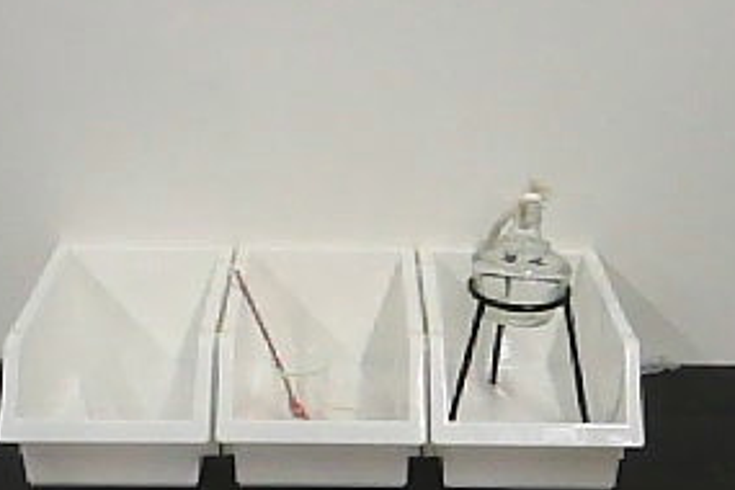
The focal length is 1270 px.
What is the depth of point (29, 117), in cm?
105.6
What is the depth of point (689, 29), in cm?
102.6
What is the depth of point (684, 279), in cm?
110.8
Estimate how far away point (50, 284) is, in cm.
108.1
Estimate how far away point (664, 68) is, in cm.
103.6
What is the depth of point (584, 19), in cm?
101.9
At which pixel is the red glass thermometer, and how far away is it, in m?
(292, 398), 1.046 m
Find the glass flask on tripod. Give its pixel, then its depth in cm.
(522, 277), 100.5 cm
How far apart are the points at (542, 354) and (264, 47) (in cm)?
36.1
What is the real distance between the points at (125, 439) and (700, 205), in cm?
52.4
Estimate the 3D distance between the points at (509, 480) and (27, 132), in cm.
49.1
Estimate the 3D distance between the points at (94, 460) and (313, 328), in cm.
25.9
